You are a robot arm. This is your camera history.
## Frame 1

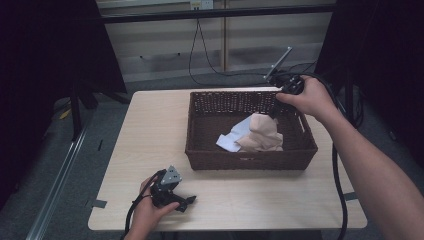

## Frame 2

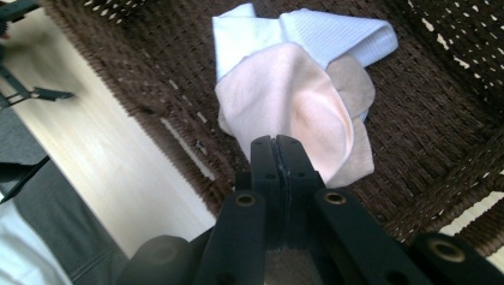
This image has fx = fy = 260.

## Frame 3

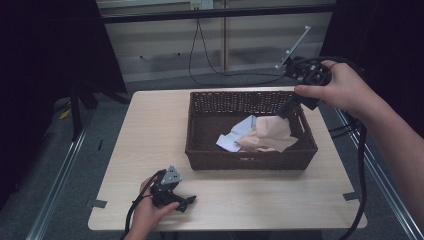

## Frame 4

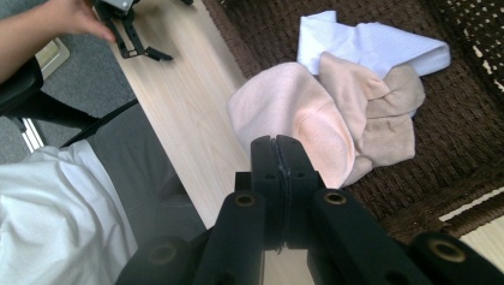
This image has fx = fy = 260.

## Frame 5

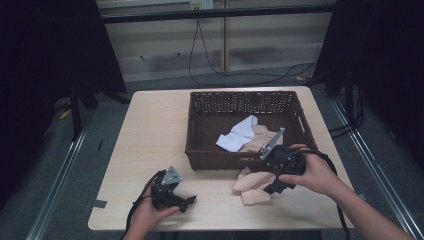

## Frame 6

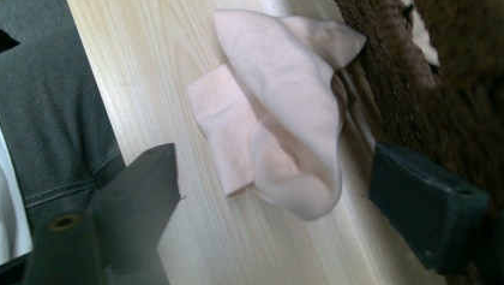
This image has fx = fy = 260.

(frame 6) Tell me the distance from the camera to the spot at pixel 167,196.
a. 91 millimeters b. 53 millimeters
a. 91 millimeters
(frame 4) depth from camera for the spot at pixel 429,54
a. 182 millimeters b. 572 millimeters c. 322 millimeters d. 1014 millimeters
c. 322 millimeters
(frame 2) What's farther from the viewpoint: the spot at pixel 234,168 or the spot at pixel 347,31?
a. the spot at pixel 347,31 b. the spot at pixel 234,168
b. the spot at pixel 234,168
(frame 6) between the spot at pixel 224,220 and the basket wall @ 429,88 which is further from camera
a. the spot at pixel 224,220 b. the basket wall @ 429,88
a. the spot at pixel 224,220
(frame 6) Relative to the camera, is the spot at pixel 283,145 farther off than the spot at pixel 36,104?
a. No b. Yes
a. No
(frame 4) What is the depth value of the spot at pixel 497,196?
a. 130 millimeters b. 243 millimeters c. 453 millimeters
b. 243 millimeters
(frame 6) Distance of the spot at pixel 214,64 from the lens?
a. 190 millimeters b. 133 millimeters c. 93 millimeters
a. 190 millimeters
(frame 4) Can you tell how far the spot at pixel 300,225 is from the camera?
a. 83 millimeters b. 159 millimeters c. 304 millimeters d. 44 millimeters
a. 83 millimeters
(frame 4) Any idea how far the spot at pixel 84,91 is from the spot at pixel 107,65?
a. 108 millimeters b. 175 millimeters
b. 175 millimeters
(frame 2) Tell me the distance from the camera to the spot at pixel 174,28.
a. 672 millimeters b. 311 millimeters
b. 311 millimeters
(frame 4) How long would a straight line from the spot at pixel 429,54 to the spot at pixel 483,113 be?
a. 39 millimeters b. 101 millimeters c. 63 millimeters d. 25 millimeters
b. 101 millimeters
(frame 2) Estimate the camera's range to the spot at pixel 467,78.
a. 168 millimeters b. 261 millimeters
b. 261 millimeters
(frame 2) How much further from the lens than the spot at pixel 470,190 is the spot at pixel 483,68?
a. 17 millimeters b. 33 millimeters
b. 33 millimeters
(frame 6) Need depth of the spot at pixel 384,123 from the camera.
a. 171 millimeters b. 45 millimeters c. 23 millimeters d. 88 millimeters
a. 171 millimeters
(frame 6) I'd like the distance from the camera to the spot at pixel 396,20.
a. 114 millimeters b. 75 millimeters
a. 114 millimeters
